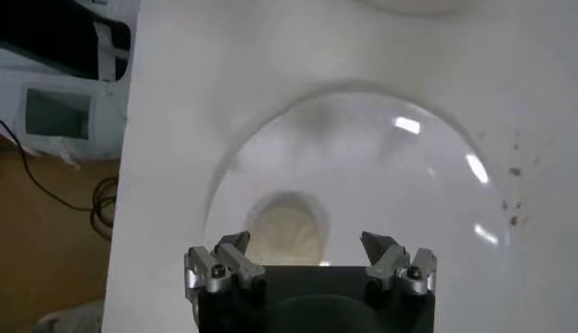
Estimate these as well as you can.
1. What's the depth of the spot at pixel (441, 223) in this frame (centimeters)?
about 32.6 cm
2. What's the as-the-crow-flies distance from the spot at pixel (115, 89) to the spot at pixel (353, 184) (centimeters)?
about 77.5 cm
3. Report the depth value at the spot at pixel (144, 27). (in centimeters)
about 32.4 cm
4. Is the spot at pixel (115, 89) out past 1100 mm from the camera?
no
